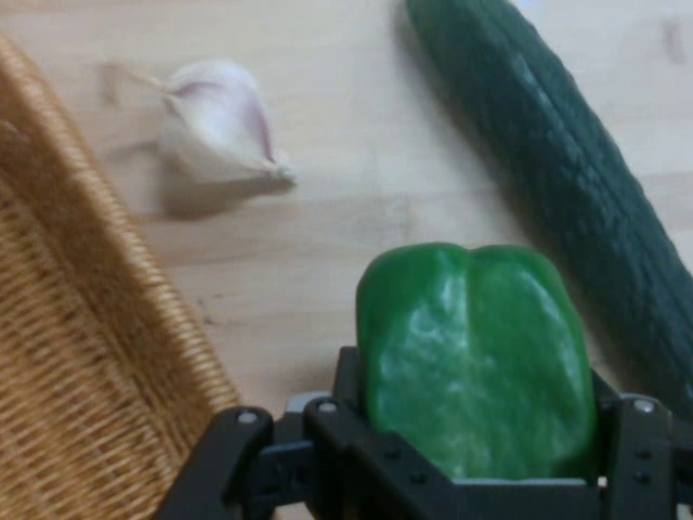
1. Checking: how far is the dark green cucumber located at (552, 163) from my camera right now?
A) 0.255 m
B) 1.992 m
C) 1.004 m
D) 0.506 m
A
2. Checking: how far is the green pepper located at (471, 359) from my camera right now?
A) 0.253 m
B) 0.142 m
B
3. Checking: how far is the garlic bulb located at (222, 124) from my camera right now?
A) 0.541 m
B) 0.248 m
B
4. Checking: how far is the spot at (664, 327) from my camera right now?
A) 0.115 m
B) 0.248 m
B
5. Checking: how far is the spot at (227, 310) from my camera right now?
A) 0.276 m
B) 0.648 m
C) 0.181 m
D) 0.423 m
A
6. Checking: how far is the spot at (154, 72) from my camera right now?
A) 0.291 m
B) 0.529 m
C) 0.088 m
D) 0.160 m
A
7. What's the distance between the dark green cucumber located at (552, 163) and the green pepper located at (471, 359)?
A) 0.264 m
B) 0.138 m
B
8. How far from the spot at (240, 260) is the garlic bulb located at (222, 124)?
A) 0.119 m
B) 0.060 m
B
